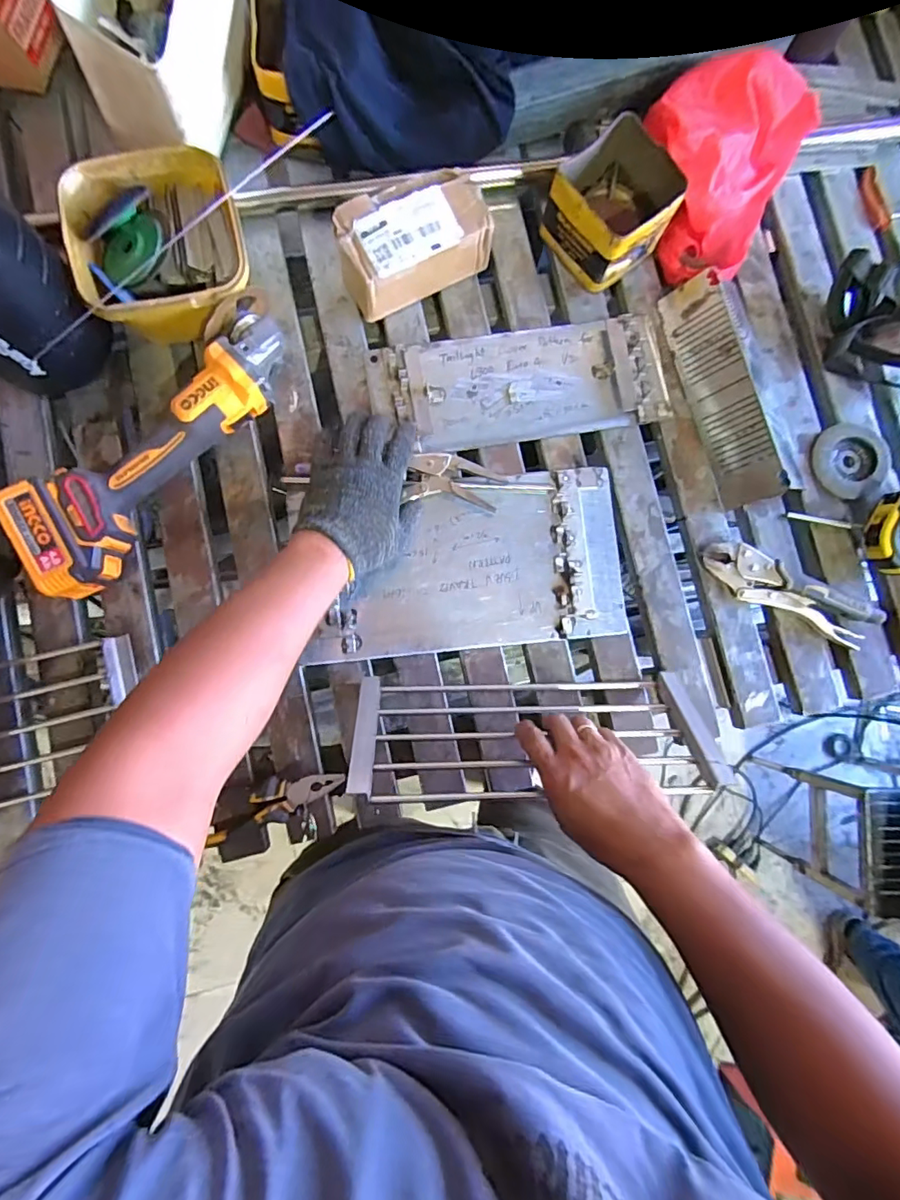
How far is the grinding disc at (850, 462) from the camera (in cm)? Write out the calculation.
Opposite edges: (810, 462), (890, 462)
Real span ~ 10.0 cm
Apparent span = 890 - 810 = 80 px
Focal length ~ 520 px
Depth = focal length * real span / apparent span = 520 * 10.0 / 80 = 65.0 cm
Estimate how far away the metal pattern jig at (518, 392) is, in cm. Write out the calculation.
Opposite edges: (373, 406), (662, 368)
Real span ~ 35.2 cm
Apparent span = sqrt((662 - 373)**2 + (406 - 368)**2) = 291 px
Depth = focal length * real span / apparent span = 520 * 35.2 / 291 = 62.9 cm
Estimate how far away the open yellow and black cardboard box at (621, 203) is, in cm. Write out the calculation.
Opposite edges: (551, 251), (670, 158)
Real span ~ 18.0 cm
Apparent span = sqrt((670 - 551)**2 + (251 - 158)**2) = 151 px
Depth = focal length * real span / apparent span = 520 * 18.0 / 151 = 62.0 cm
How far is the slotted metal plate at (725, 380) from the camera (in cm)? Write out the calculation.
Opposite edges: (685, 285), (763, 501)
Real span ~ 27.6 cm
Apparent span = sqrt((763 - 685)**2 + (501 - 285)**2) = 230 px
Depth = focal length * real span / apparent span = 520 * 27.6 / 230 = 62.4 cm
